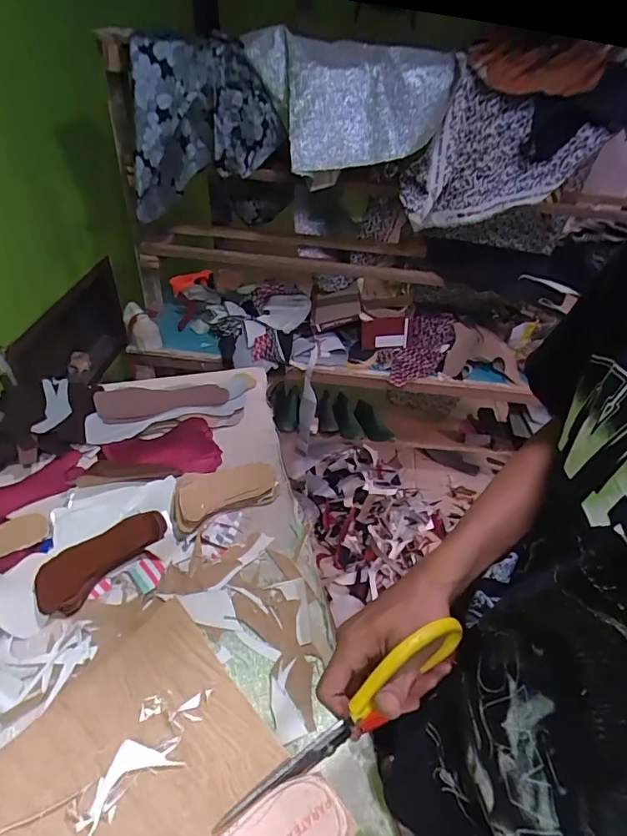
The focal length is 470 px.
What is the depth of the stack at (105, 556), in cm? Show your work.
Edges: (39, 612), (157, 511)
Physical size ~ 23.7 cm
Size in pixels = sqrt((157 - 39)**2 + (612 - 511)**2) = 155 px
Depth = focal length * physical size / size in pixels = 470 * 23.7 / 155 = 71.9 cm
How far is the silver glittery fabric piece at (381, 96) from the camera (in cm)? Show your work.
Edges: (288, 79), (455, 79)
Physical size ~ 34.6 cm
Size in pixels = 455 - 288 = 167 px
Depth = focal length * physical size / size in pixels = 470 * 34.6 / 167 = 97.4 cm
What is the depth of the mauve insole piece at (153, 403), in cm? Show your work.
Edges: (94, 407), (229, 393)
Physical size ~ 28.0 cm
Size in pixels = sqrt((229 - 94)**2 + (407 - 393)**2) = 136 px
Depth = focal length * physical size / size in pixels = 470 * 28.0 / 136 = 96.8 cm
